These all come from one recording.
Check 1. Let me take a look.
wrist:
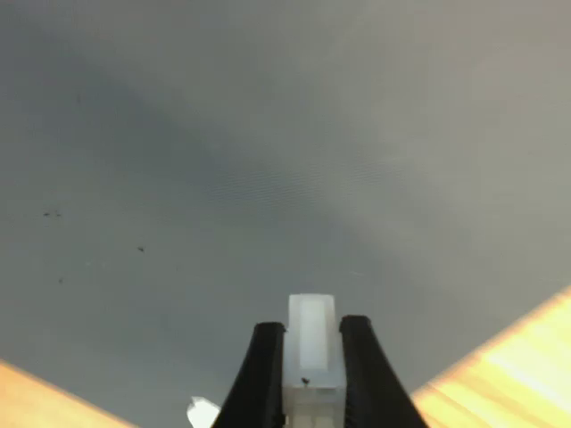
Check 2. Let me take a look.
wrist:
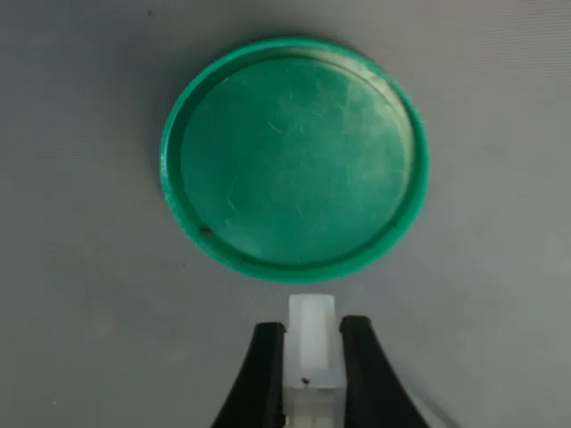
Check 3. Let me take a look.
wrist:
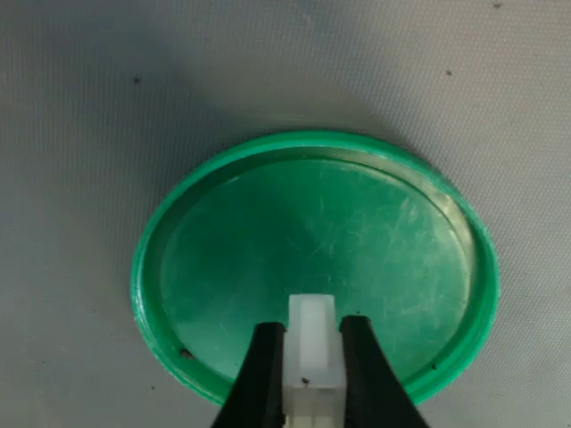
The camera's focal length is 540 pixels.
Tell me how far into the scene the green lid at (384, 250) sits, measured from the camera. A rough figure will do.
0.13 meters.
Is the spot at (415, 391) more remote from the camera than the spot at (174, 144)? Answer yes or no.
Yes.
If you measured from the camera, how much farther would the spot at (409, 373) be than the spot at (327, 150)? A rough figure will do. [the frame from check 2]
0.06 meters.
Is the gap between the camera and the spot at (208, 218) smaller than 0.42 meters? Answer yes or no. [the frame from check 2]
Yes.
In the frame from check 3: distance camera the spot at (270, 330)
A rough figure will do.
0.10 meters.
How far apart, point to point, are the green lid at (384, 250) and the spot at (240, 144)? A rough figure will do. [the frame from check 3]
0.04 meters.
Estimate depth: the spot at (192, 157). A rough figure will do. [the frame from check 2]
0.18 meters.
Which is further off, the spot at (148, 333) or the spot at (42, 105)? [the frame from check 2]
The spot at (148, 333).
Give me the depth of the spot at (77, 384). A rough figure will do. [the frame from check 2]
0.23 meters.
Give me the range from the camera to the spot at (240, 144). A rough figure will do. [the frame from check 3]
0.12 meters.
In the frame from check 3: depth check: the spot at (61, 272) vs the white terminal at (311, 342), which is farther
The spot at (61, 272).
